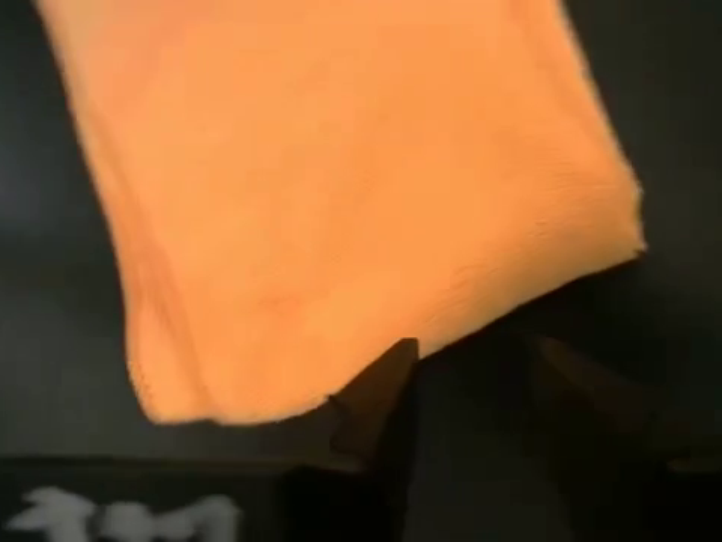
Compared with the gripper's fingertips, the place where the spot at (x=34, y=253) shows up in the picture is higher.
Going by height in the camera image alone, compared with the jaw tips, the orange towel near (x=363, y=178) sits higher.
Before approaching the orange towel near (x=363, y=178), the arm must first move 31 mm left and 30 mm up.
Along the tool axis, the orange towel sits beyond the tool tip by 57 mm.
